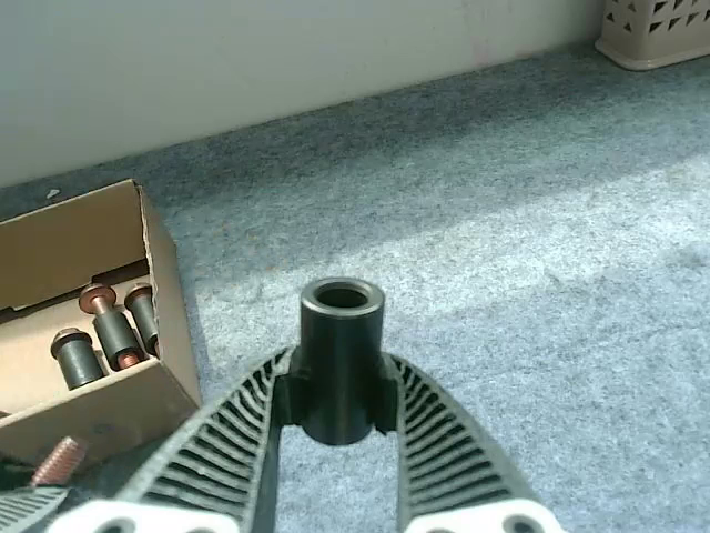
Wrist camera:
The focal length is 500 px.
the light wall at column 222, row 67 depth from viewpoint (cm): 41
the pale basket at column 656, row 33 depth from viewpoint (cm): 40
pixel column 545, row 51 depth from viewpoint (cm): 47
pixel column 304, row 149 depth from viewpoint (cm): 41
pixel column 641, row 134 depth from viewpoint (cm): 36
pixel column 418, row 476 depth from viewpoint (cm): 9
